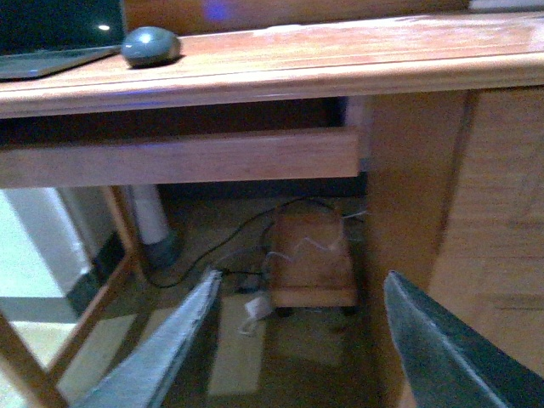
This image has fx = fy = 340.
Does the camera see the spot at (205, 59) from a shorter distance than the spot at (147, 197)? Return JSON.
Answer: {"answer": true}
distance from camera to the spot at (446, 253)? Use millimetres. Return JSON.
Answer: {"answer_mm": 402}
How far off is the spot at (348, 328) from whoever took this picture? Use millimetres. Return JSON.
Answer: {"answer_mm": 940}
Which of the spot at (167, 161) and the spot at (52, 379) is the camera farther from? Return JSON.
Answer: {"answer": "spot at (52, 379)"}
At what distance from the camera does the spot at (235, 145) appear? Use millimetres. Return JSON.
Answer: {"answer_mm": 336}
